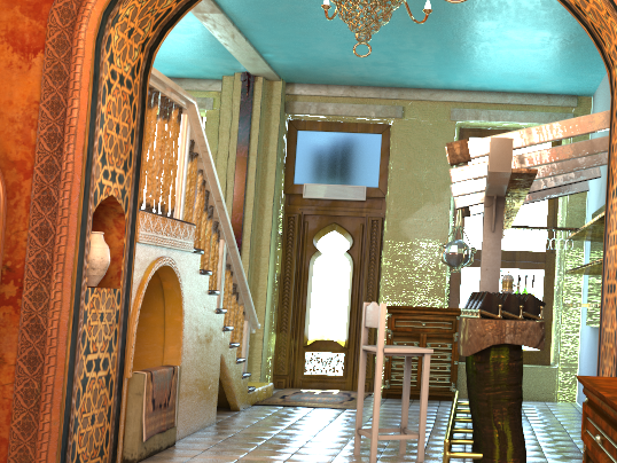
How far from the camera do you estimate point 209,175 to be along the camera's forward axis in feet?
32.7

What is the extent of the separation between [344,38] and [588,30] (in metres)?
4.87

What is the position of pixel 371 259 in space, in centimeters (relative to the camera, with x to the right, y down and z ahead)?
(94, 41, 1432)

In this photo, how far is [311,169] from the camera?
14.6 metres

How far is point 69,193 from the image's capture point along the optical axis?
6644 mm

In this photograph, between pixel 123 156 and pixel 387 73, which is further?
pixel 387 73

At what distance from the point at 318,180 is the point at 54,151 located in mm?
8015

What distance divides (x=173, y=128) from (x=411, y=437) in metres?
3.42

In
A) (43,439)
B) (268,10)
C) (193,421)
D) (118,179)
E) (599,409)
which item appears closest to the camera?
(599,409)

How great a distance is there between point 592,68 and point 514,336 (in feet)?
19.5

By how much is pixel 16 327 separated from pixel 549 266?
29.1 ft

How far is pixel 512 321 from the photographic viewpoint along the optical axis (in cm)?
741

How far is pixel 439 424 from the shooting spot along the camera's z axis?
10.7 m

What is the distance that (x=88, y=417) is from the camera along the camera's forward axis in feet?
23.3

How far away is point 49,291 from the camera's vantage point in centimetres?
667

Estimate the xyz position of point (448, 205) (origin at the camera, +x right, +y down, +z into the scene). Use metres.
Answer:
(2.04, -0.37, 14.04)

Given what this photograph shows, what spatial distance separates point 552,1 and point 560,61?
2.41m

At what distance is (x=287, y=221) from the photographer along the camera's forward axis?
14.5 meters

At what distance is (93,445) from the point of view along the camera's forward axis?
7.22m

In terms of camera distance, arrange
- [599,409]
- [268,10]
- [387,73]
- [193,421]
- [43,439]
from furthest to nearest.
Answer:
[387,73], [268,10], [193,421], [43,439], [599,409]

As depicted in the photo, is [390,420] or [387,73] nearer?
[390,420]

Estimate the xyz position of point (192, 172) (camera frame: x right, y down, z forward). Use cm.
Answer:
(-111, -58, 995)

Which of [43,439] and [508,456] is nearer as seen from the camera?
[43,439]
